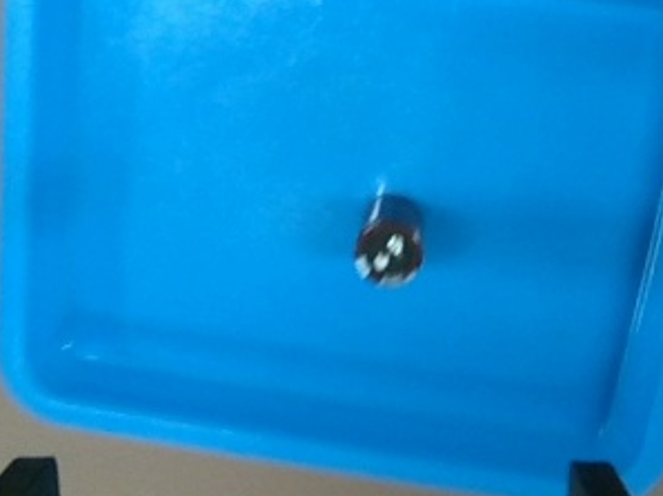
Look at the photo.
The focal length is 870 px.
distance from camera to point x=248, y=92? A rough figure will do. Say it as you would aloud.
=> forty-one centimetres
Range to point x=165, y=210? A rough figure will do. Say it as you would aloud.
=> forty-three centimetres
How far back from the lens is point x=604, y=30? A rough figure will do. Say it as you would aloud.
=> thirty-eight centimetres
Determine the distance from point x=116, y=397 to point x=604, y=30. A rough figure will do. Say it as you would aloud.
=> thirty centimetres
